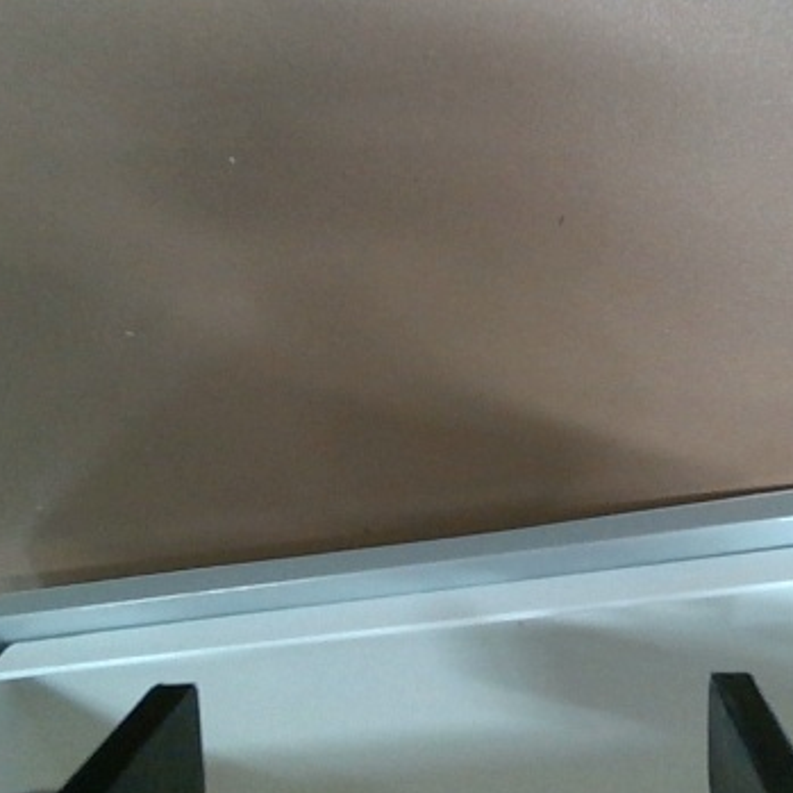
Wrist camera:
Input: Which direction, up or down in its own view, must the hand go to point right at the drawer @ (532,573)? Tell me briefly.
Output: Shift up.
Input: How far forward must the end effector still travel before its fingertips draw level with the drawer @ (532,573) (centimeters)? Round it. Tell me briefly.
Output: The drawer @ (532,573) is 3 cm ahead.
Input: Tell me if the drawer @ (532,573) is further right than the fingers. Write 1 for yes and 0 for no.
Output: 1
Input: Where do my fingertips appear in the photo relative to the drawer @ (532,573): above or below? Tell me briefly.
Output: In the photo, the fingertips are below the drawer @ (532,573).
